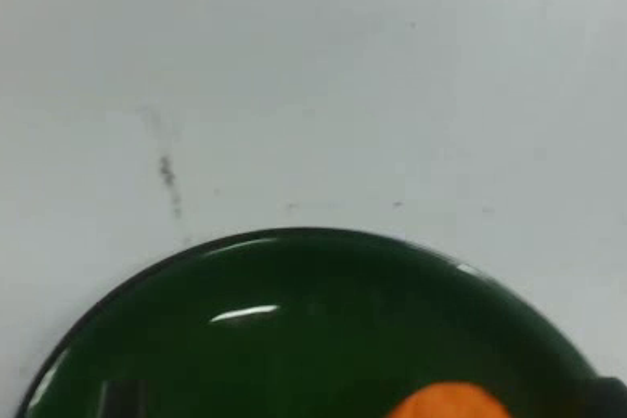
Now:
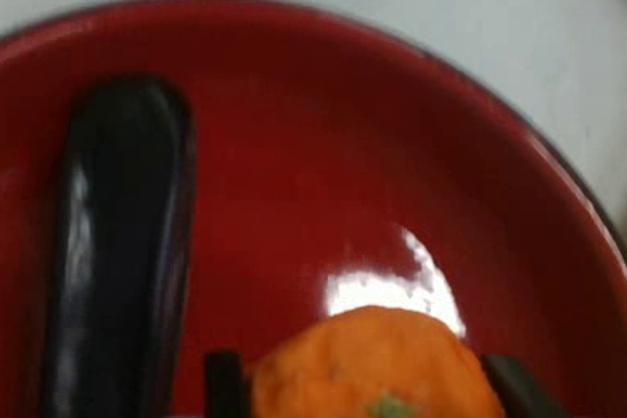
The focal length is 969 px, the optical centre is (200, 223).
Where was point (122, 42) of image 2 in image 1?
out of view
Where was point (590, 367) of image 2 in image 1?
out of view
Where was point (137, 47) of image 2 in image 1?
out of view
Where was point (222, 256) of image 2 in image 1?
out of view
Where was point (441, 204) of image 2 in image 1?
out of view
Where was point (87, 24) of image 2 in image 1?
out of view
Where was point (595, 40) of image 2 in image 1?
out of view
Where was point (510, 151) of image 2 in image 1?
out of view
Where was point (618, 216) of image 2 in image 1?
out of view
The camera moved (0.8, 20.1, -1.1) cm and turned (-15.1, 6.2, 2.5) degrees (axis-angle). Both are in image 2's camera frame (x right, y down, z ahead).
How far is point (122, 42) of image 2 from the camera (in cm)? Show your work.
Same point in image 1: out of view, so can't triangulate
Estimated depth ≈ 29.2 cm
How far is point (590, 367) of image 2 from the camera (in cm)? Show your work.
Same point in image 1: out of view, so can't triangulate
Estimated depth ≈ 28.1 cm
